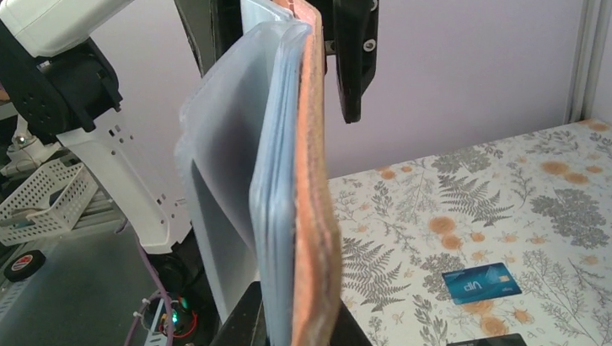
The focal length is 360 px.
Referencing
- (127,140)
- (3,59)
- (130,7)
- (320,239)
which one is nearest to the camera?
(320,239)

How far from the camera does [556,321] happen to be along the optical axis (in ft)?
1.44

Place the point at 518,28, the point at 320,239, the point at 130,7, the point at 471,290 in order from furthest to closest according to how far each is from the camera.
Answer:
1. the point at 518,28
2. the point at 130,7
3. the point at 471,290
4. the point at 320,239

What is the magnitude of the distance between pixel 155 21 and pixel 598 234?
0.78 meters

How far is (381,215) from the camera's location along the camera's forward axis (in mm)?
659

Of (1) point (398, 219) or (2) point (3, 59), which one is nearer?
(2) point (3, 59)

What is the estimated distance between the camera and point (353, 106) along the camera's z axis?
14.9 cm

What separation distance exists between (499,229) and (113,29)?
0.74 meters

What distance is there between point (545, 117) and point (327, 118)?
0.46 meters

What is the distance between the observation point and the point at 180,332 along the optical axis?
52.6 cm

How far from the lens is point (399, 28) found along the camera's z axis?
26.45 inches

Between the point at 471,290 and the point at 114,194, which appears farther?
the point at 471,290

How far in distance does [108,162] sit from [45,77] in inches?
4.20

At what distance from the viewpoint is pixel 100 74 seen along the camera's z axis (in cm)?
37.9

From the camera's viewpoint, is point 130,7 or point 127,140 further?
point 130,7

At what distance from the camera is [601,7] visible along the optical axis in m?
0.65

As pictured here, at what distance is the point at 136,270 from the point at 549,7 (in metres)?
0.91

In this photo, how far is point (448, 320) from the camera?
471 millimetres

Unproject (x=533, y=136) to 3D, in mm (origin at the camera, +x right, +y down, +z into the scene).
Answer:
(453, -73, 741)

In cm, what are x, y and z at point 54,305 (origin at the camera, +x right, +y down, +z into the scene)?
(-47.6, 25.0, 65.5)

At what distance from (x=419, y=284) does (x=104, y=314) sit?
0.53 m

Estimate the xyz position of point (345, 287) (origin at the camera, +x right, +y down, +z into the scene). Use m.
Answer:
(0.058, 0.173, 0.549)

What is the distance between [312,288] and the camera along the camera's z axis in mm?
60
